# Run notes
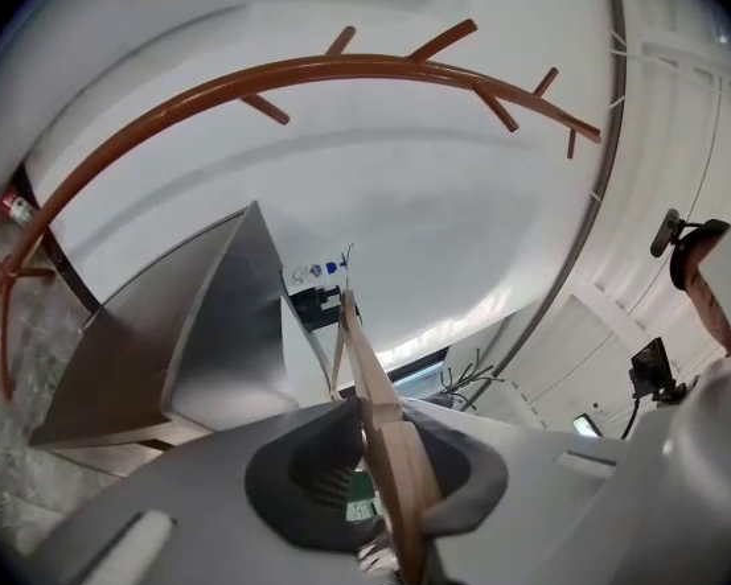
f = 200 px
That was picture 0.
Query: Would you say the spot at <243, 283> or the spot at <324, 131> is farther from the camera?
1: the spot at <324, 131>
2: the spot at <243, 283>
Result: 1: the spot at <324, 131>
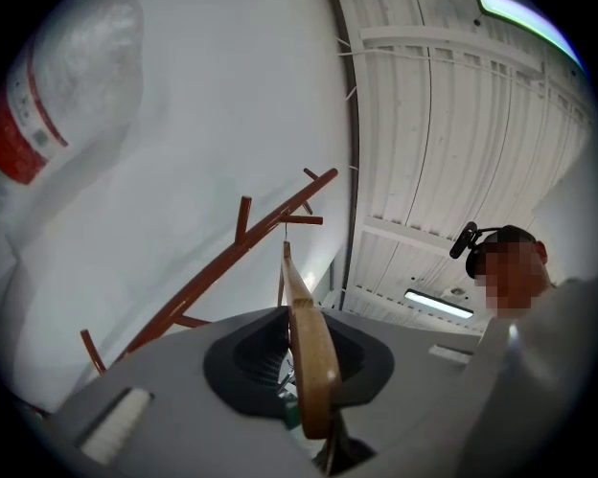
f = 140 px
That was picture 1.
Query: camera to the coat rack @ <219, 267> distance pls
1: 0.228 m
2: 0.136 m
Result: 1: 0.228 m
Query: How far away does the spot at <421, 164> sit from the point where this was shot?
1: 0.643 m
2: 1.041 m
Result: 2: 1.041 m
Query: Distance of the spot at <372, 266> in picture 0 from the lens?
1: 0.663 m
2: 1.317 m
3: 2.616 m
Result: 1: 0.663 m
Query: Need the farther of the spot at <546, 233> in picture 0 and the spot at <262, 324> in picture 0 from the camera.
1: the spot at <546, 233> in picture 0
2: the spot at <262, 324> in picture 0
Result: 1: the spot at <546, 233> in picture 0
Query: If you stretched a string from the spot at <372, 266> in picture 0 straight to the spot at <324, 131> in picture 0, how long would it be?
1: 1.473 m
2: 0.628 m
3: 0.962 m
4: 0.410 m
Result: 4: 0.410 m
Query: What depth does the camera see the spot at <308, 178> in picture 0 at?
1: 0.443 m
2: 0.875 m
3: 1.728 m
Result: 1: 0.443 m
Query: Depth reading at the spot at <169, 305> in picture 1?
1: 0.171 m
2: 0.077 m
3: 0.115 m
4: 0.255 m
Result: 1: 0.171 m
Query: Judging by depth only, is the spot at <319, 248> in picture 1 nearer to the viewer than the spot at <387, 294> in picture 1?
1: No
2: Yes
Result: 2: Yes
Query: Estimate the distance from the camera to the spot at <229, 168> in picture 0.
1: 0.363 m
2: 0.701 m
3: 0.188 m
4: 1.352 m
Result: 1: 0.363 m
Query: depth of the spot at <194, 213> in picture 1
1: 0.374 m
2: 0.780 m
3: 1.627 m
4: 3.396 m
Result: 1: 0.374 m
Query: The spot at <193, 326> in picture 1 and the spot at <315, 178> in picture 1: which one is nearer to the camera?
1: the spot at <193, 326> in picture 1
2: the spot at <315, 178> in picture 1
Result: 1: the spot at <193, 326> in picture 1
